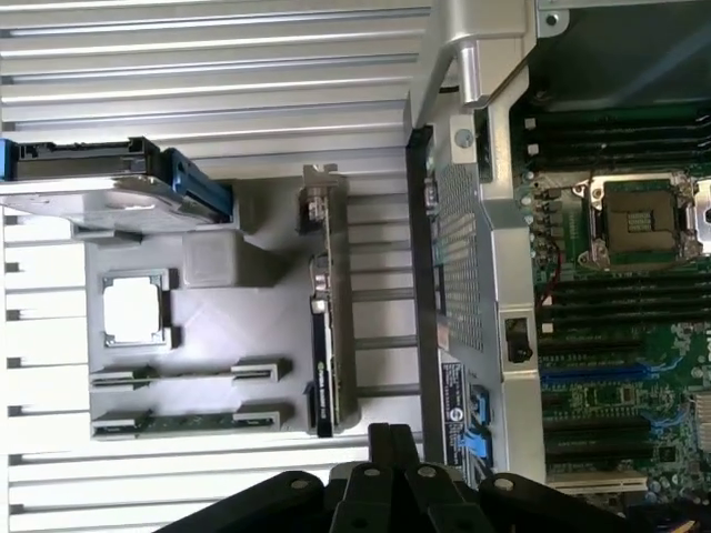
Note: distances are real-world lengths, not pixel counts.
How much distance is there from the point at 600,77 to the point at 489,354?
0.223m

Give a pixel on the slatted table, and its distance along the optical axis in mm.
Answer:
(223, 78), 374 mm

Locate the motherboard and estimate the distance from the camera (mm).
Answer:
(622, 368), 338 mm

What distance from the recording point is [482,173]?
212 millimetres

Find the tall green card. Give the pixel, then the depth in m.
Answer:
(334,322), 0.285 m

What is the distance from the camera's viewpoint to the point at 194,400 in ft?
1.157

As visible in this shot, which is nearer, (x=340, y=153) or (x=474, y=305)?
(x=474, y=305)

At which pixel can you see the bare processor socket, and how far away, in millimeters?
(639, 222), 345 millimeters

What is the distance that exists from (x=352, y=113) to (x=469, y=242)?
192mm

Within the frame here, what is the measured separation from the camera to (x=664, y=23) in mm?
224

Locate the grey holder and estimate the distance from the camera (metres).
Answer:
(257, 322), 0.355 metres

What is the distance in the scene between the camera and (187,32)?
376 mm

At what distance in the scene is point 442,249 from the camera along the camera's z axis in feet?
1.008

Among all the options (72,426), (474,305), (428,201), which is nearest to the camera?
(474,305)

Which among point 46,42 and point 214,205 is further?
point 46,42

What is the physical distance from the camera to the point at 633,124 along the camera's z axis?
13.64 inches

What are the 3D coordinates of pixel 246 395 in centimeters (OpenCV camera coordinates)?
(-8.8, 10.0, 35.2)

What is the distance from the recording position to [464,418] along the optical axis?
341 millimetres

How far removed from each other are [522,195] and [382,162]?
0.382 feet

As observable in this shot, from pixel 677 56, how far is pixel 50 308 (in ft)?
1.630

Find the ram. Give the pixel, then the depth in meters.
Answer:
(190, 422), 0.340 meters

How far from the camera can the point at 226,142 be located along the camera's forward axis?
371 millimetres

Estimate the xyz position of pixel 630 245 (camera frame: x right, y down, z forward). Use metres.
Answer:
(0.219, -0.020, 0.343)
